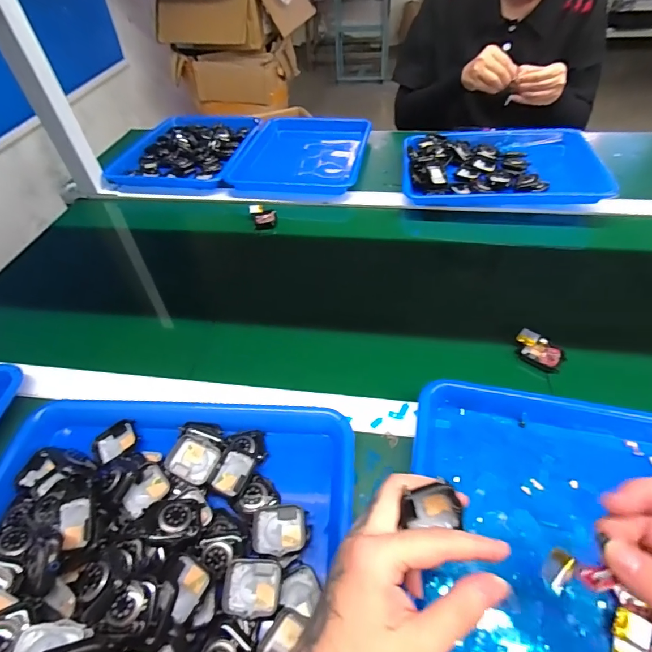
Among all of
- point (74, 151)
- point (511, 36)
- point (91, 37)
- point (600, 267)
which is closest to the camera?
point (74, 151)

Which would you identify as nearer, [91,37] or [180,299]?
[180,299]

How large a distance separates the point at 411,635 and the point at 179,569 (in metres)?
0.189

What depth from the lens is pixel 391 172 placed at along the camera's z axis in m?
0.836

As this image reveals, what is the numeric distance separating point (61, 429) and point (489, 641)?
435mm

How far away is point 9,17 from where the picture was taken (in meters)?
0.556

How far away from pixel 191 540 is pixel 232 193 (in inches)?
23.51

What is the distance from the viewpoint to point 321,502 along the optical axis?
0.362 metres

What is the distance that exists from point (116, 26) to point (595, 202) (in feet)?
5.932

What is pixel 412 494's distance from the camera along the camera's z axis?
0.249 meters

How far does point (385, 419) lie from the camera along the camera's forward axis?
418mm

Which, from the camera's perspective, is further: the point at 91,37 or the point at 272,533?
the point at 91,37

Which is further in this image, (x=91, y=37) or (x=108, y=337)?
(x=91, y=37)

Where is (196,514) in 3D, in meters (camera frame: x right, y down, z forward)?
(-0.109, 0.159, 0.334)

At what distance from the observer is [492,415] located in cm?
40.5

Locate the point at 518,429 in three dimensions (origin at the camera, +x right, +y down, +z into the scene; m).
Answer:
(0.192, 0.103, 0.395)

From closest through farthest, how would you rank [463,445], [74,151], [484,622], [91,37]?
[484,622], [463,445], [74,151], [91,37]

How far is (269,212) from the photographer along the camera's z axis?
67.8 cm

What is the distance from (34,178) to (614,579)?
5.959 ft

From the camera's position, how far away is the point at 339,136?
2.908 ft

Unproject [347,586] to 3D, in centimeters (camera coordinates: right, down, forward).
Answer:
(1.2, 14.0, 21.4)

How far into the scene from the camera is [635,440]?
1.247ft

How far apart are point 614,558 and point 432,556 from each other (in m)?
0.099
